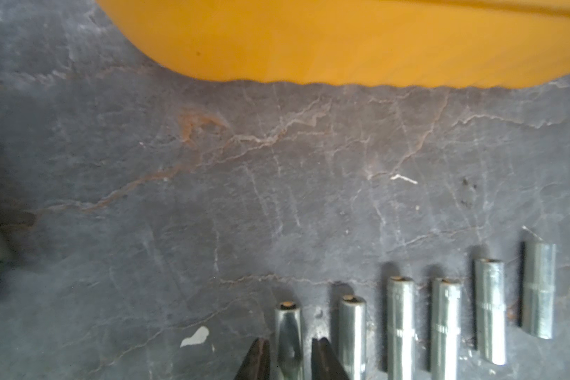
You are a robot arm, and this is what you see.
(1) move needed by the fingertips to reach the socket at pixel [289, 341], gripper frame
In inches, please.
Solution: 0.0 inches left, 0.0 inches up, 0.1 inches forward.
